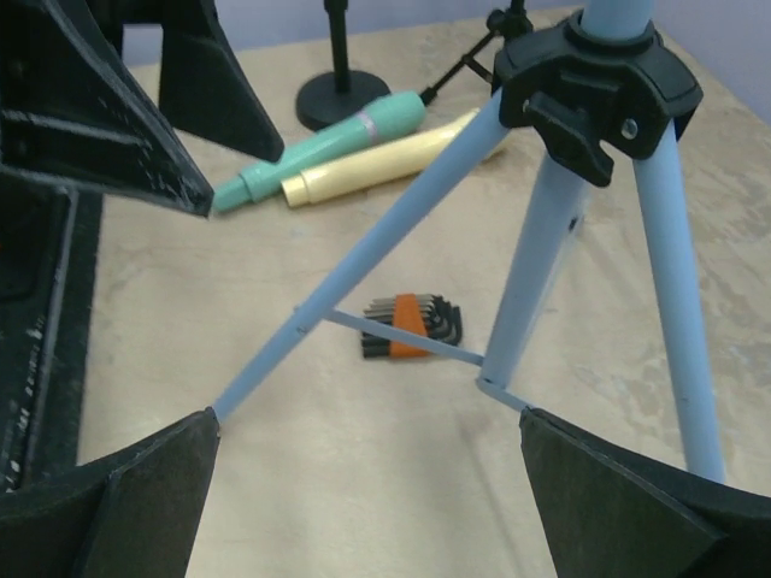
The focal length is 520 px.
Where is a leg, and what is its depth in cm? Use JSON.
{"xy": [659, 175], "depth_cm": 16.5}
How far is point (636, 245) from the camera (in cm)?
46.6
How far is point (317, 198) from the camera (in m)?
0.493
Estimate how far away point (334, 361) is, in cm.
40.3
